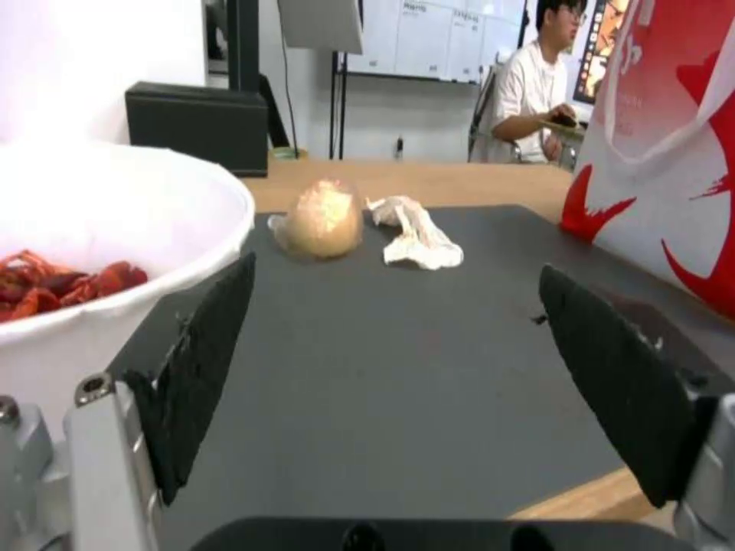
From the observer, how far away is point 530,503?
20.9 cm

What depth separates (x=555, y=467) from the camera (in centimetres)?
23.0

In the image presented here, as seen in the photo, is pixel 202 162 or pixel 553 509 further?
pixel 202 162

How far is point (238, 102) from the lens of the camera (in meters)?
0.580

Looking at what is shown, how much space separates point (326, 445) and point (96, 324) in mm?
134

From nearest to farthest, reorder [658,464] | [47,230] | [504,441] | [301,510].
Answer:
[658,464] → [301,510] → [504,441] → [47,230]

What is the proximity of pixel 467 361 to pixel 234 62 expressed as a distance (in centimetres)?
75.3

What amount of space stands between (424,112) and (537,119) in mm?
1557

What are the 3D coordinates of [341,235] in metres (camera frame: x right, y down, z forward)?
(-0.027, -0.034, 0.405)

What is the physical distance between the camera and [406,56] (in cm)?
287.9

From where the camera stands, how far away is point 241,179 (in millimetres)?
612

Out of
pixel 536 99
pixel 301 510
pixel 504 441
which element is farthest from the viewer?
pixel 536 99

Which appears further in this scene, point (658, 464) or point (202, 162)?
point (202, 162)

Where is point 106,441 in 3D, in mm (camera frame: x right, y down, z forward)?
(-47, 22, 65)

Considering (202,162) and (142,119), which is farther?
(142,119)

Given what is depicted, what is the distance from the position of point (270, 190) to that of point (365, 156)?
2771 millimetres

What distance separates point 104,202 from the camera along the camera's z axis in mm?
294

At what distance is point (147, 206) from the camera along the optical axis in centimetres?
29.8

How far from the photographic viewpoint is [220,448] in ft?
0.710

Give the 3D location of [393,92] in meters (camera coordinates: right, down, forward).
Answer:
(0.231, -1.180, 3.154)

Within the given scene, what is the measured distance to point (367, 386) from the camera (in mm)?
269

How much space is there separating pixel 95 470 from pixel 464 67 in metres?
3.452

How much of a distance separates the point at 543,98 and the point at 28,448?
250.1 cm
